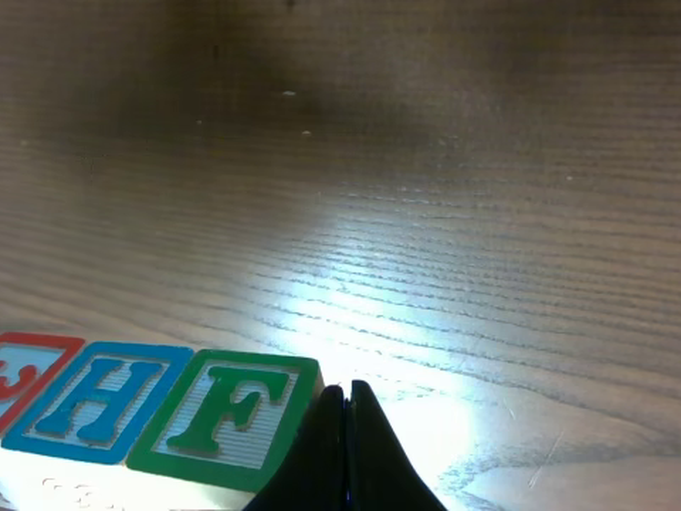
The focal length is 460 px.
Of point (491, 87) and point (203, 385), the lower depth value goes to point (203, 385).
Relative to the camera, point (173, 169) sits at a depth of 8.4 inches.
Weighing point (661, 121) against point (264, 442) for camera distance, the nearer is point (264, 442).
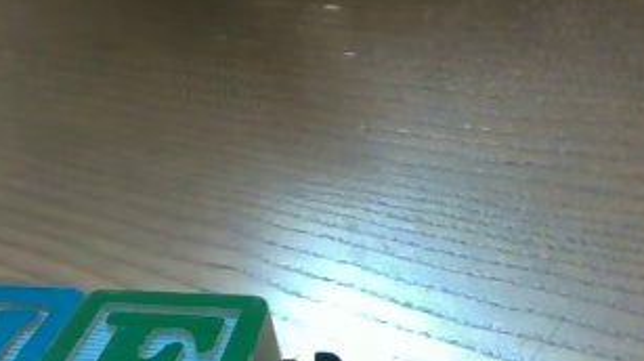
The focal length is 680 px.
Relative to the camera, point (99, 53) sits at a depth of 10.6 inches.
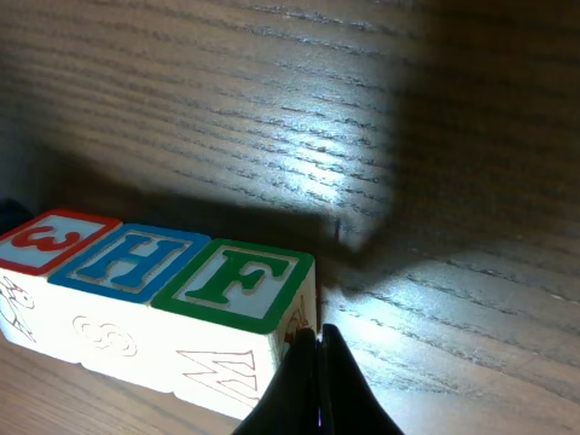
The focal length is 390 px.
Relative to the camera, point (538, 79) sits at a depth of 2.6 inches.
